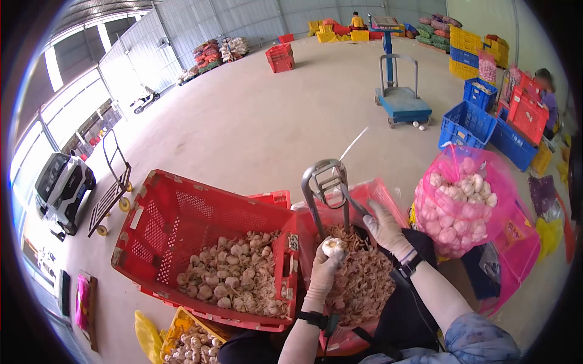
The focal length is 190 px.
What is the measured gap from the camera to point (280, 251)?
0.65m

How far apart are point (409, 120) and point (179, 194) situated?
191.7 centimetres

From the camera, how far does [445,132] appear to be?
1.14m

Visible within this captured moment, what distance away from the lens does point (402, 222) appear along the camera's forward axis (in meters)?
0.66

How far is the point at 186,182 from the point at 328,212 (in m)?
0.62

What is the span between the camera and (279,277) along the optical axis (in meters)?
0.58

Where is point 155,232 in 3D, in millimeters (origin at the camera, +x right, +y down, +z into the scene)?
(-608, 228, 598)

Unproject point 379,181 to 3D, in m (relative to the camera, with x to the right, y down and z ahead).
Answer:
(0.365, 0.014, 0.800)

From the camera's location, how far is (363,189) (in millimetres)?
803

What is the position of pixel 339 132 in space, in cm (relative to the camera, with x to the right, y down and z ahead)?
(37.6, -43.0, 170.4)

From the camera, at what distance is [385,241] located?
15.59 inches

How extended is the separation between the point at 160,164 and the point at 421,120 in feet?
11.23

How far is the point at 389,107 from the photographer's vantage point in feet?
5.16

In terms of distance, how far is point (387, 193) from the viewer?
0.76 metres

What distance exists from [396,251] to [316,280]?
0.21m

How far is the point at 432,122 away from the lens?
1533 millimetres

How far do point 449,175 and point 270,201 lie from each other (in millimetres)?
754
